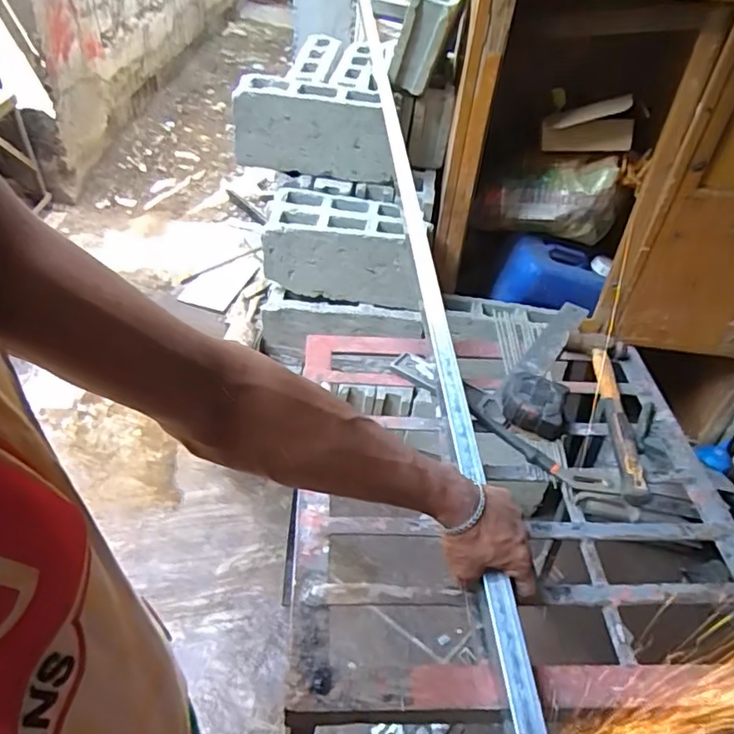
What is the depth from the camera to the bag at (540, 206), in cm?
150.4
